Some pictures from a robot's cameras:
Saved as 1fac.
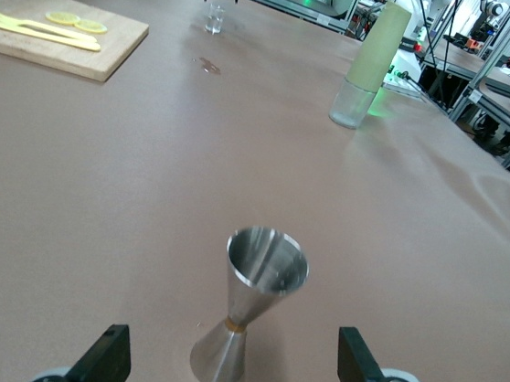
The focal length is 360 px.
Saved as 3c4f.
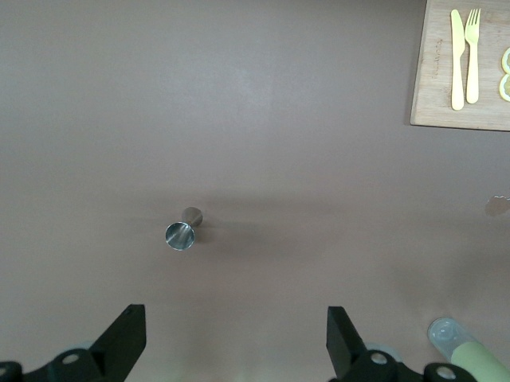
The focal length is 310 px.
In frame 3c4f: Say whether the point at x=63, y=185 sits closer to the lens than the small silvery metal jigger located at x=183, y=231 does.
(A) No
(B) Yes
A
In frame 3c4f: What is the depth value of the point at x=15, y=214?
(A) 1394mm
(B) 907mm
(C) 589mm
C
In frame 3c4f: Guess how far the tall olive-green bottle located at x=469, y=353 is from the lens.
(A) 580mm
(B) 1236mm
A
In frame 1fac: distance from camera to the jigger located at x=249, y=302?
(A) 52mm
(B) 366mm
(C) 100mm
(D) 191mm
D
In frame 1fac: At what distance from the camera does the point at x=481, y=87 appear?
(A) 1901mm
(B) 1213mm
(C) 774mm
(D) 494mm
A
